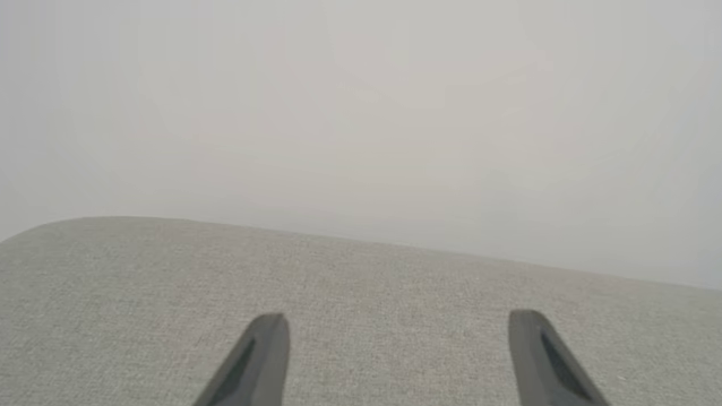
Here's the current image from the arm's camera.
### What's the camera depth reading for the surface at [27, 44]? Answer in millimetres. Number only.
642

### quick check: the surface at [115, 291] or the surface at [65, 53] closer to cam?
surface at [115, 291]

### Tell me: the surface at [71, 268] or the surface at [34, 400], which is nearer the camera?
surface at [34, 400]

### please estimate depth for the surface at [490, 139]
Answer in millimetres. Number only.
632

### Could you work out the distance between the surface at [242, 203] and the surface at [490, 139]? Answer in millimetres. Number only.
310

